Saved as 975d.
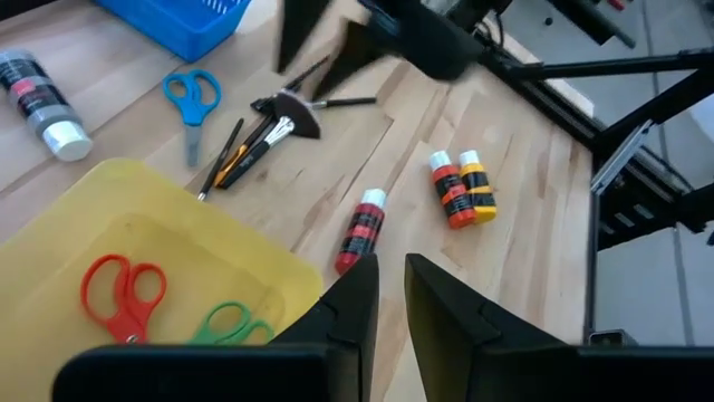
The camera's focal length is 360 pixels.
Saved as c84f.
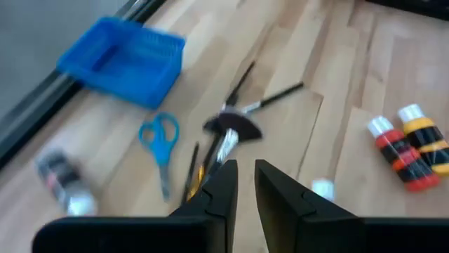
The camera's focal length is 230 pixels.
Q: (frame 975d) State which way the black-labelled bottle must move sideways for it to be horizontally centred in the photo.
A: right
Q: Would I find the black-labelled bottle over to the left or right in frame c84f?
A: right
